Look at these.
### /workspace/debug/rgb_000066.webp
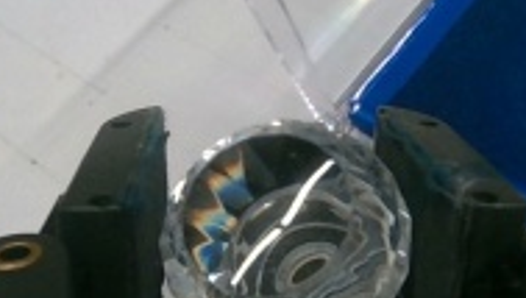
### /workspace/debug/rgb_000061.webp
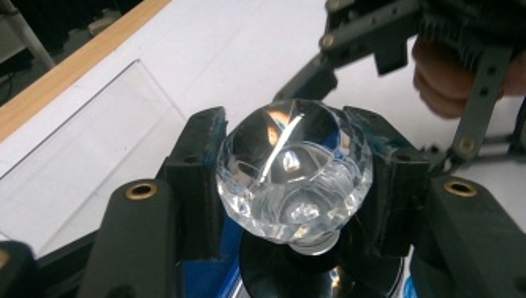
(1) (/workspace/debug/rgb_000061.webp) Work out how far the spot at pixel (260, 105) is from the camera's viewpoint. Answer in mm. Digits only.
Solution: 339
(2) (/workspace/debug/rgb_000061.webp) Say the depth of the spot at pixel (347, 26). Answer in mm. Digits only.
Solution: 173
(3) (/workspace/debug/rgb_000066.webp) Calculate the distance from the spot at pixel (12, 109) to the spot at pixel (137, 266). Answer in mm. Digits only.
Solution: 128
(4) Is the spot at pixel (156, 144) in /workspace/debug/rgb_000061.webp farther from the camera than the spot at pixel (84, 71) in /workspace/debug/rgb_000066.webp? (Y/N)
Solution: Y
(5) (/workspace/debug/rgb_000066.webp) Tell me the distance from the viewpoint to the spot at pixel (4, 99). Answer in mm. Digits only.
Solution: 192
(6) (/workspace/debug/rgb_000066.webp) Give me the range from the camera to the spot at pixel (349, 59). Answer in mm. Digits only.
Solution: 182
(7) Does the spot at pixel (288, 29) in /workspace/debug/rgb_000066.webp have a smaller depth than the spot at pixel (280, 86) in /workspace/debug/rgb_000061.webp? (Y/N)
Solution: Y
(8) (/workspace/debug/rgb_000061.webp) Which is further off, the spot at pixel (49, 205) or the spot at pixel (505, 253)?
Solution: spot at pixel (49, 205)
